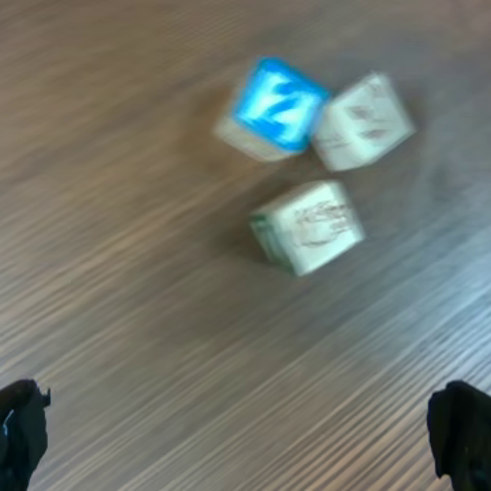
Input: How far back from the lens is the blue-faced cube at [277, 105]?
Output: 17.4 cm
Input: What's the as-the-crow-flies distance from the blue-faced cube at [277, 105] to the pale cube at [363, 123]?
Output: 3.9 cm
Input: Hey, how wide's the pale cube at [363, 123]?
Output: 4.4 cm
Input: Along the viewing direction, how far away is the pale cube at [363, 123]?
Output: 18.5 cm
